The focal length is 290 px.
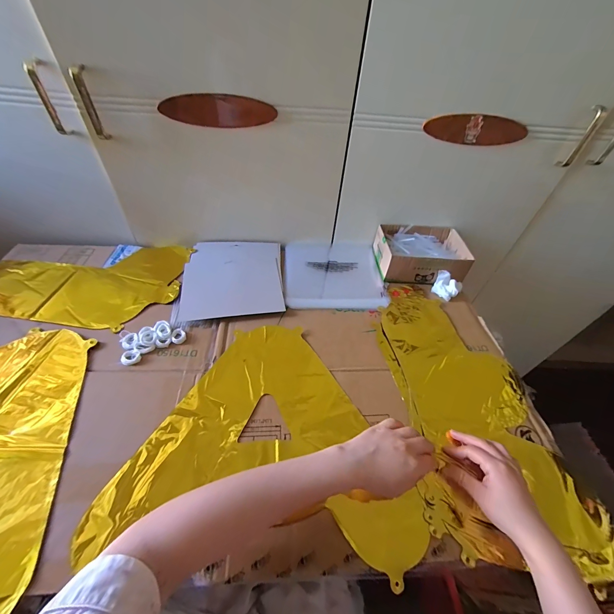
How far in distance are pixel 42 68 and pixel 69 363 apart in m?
0.467

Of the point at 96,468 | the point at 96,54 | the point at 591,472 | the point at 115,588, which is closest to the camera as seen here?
the point at 115,588

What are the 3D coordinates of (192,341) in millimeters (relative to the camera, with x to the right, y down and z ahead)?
(-200, 60, 510)

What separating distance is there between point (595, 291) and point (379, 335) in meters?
1.018

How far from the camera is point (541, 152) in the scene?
22.93 inches

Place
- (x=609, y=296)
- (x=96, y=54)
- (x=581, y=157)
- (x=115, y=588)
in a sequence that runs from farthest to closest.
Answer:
(x=609, y=296), (x=581, y=157), (x=96, y=54), (x=115, y=588)

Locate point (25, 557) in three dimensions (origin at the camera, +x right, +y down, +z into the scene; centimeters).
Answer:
(-30.4, 27.0, 31.5)

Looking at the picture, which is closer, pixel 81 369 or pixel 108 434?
pixel 108 434

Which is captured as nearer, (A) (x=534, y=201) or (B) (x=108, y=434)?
(B) (x=108, y=434)

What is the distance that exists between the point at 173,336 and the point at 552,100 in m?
0.812

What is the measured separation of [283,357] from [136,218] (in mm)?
477

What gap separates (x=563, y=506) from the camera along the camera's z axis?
38.2cm

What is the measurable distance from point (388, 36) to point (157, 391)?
2.552 feet

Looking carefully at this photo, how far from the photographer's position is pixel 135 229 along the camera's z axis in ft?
2.213

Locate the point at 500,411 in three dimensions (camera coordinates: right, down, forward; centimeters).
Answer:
(30.8, 16.7, 46.3)

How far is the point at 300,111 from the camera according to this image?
20.79 inches

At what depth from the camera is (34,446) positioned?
1.249 feet

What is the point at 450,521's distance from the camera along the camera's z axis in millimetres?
365

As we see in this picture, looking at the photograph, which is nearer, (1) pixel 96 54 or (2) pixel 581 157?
(1) pixel 96 54

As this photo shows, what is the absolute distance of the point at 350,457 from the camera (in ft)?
1.094

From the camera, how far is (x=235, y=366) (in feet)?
1.562

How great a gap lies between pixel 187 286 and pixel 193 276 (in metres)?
0.032

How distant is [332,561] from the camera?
13.16 inches
